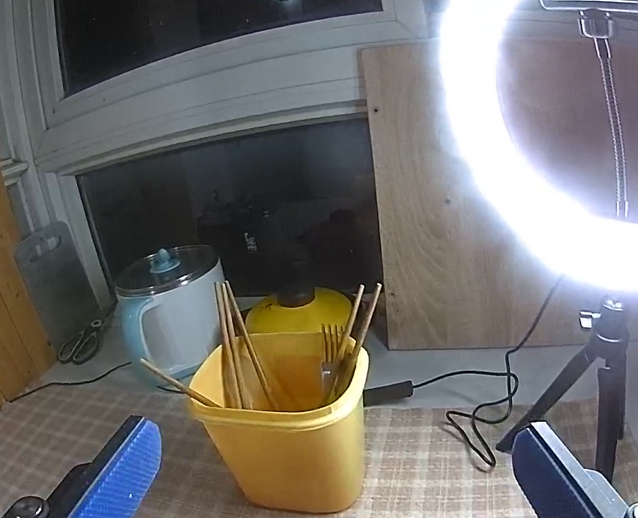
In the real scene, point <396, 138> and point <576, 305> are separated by 0.329 meters, point to point.
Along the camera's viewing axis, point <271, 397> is 0.405 meters out.
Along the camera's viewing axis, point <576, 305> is 0.504 meters out.
